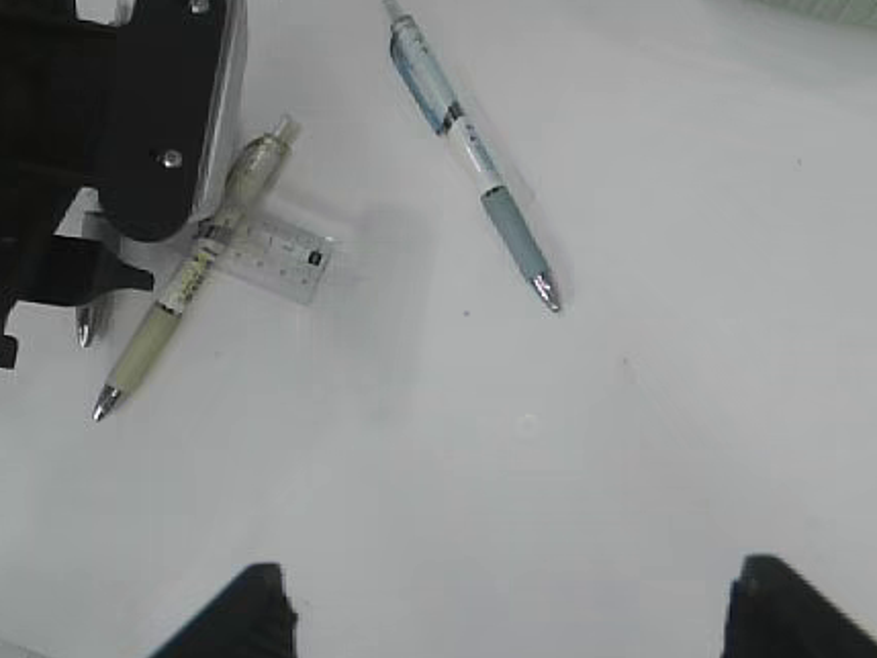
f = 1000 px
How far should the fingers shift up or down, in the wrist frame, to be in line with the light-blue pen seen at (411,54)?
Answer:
Should be 2.3 cm up.
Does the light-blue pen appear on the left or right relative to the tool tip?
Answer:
It's left for the light-blue pen.
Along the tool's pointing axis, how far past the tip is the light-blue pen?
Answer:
Around 33.8 cm to go.
